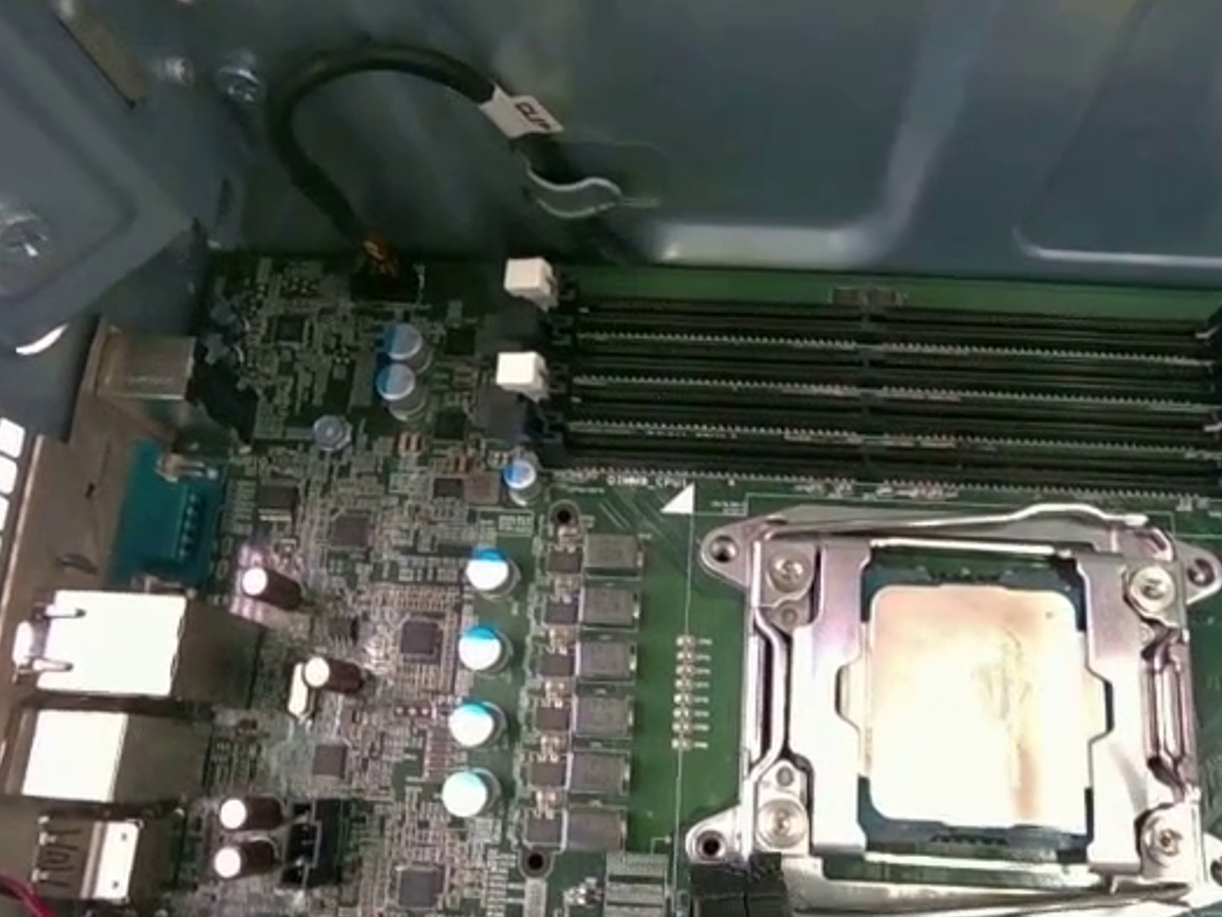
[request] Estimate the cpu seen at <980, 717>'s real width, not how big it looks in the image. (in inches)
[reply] 1.9
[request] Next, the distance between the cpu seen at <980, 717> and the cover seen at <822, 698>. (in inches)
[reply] 1.1
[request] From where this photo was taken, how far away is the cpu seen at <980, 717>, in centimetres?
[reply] 16.7
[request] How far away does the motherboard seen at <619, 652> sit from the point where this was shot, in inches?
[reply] 6.8
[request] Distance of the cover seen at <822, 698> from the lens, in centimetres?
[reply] 17.0
